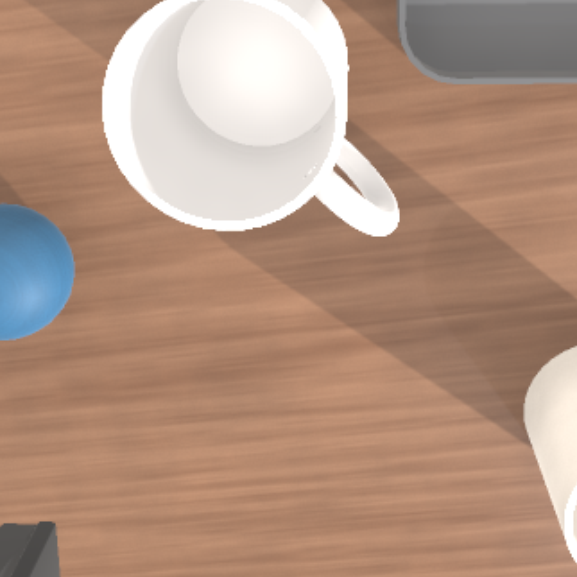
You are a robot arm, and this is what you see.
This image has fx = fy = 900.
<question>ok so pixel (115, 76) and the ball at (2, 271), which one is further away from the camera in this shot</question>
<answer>Probably the ball at (2, 271).</answer>
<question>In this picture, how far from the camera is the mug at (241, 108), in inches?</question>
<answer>Close to 14.6 in.</answer>
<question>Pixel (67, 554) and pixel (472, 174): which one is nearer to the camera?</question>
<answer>The nearer one is pixel (472, 174).</answer>
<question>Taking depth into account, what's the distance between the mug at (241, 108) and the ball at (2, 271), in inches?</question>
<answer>Around 4.5 in.</answer>
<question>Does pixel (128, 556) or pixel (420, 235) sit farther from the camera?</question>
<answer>Pixel (128, 556) is further away.</answer>
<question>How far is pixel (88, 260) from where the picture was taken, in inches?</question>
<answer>Around 16.0 in.</answer>
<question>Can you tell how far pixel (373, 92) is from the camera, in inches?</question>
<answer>Roughly 14.5 in from the viewpoint.</answer>
